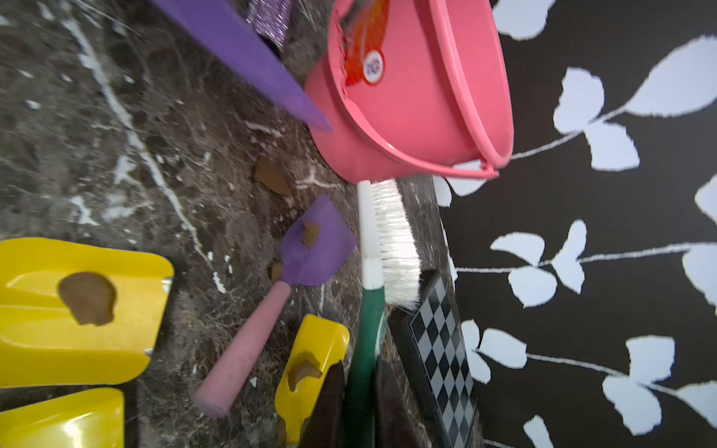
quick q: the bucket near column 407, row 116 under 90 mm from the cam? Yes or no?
No
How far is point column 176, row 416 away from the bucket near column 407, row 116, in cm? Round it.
approx 28 cm
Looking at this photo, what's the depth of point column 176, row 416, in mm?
Estimated at 177 mm.
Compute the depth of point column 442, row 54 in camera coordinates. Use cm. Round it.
Its depth is about 17 cm.
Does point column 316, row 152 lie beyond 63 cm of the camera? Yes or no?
No
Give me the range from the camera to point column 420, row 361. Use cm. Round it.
Roughly 36 cm.
